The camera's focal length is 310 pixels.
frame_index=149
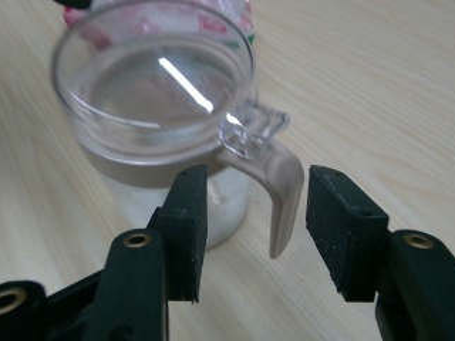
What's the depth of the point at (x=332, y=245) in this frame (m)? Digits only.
0.086
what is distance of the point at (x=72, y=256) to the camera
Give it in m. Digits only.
0.185
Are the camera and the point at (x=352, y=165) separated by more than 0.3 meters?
nope
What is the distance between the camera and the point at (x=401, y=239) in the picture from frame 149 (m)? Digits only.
0.070
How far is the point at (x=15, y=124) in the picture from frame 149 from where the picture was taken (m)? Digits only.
0.247
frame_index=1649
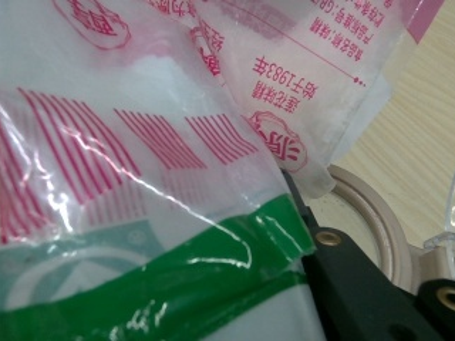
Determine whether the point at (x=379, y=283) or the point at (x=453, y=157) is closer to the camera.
point at (x=379, y=283)
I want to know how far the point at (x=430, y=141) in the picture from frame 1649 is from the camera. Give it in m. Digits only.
0.248
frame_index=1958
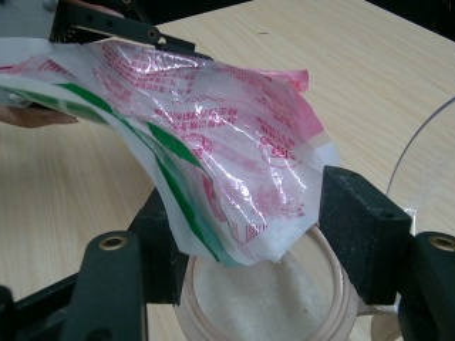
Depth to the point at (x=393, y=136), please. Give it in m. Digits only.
0.313
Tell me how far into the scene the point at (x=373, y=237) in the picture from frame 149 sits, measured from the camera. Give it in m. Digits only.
0.073
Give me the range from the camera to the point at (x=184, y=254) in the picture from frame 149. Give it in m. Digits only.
0.069
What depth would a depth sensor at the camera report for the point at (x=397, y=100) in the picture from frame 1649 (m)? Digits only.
0.275
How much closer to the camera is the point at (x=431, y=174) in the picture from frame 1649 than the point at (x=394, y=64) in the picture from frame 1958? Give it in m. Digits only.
0.164
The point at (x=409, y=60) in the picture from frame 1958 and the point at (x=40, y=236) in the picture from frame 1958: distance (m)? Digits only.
0.466
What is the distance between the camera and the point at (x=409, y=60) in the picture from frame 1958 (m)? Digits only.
0.402
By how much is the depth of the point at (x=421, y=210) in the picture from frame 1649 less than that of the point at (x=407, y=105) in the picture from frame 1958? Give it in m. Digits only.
0.124
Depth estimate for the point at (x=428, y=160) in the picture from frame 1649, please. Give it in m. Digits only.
0.238
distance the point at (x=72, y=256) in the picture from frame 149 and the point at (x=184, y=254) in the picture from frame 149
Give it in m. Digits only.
0.147
